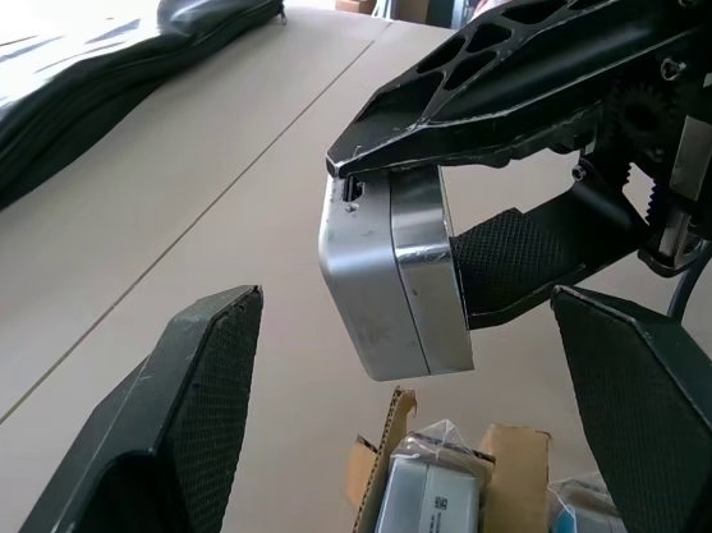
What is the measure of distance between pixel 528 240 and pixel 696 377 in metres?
0.075

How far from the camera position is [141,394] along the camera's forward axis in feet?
0.211

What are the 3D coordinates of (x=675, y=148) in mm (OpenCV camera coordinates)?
(67, -25, 103)

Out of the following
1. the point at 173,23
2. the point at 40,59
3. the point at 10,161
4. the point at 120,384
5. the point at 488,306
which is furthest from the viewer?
the point at 173,23

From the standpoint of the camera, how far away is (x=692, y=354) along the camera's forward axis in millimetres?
67

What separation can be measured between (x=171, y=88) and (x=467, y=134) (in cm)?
39.9

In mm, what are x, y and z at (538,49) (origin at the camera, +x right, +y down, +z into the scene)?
(33, -40, 91)

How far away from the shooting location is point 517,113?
0.088 m

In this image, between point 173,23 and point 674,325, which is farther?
point 173,23

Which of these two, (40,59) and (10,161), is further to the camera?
(40,59)

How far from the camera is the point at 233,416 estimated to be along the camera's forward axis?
82mm

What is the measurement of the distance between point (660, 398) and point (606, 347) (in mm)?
16

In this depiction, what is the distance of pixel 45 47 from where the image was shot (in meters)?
0.365

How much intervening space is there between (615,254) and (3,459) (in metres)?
0.215

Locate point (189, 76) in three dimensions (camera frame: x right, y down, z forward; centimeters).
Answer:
(-14.8, -17.0, 44.6)

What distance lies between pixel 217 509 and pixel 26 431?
158 mm

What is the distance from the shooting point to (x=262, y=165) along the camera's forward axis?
0.346 meters

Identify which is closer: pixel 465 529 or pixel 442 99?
pixel 442 99

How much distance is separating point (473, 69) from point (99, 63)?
33.4 centimetres

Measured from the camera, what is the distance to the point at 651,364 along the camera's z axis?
69 millimetres

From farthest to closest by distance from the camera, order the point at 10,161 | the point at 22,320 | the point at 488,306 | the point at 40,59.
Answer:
1. the point at 40,59
2. the point at 10,161
3. the point at 22,320
4. the point at 488,306

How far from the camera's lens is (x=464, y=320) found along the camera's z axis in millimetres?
103

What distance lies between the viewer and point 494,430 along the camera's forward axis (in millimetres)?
164
